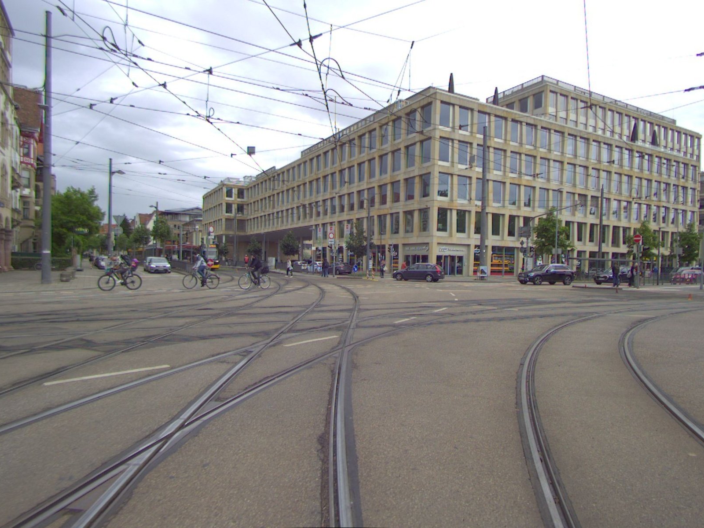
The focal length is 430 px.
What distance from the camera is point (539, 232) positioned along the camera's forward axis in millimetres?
47043

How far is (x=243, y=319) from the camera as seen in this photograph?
10.4 m

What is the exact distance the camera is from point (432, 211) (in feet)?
155

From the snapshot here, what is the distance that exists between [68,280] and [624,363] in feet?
84.6

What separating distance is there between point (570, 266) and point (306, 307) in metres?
56.1

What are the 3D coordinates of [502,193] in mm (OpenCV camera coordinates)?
(18096, -8191, 52833)

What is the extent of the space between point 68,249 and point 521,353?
160 ft

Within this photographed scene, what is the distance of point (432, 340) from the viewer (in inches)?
324

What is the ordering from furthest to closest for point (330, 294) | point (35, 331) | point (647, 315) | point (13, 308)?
point (330, 294) → point (647, 315) → point (13, 308) → point (35, 331)

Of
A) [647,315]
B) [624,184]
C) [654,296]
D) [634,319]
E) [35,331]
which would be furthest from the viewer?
[624,184]

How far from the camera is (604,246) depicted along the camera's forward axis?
63.5m

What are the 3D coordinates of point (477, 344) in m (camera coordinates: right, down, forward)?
(2.29, 1.41, 7.99)

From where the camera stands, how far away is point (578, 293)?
22.3 metres

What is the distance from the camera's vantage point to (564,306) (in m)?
15.5

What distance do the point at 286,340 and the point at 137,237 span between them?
252 feet

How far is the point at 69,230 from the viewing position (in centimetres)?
4474

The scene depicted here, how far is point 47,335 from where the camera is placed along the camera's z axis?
7.87 meters

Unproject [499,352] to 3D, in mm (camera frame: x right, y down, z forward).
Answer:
(2447, 1417, 7285)

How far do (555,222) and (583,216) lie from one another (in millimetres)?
17281

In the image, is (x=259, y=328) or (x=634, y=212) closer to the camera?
(x=259, y=328)

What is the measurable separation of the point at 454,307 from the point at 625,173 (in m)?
66.0

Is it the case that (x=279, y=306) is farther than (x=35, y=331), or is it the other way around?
(x=279, y=306)

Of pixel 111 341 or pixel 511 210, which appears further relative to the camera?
pixel 511 210
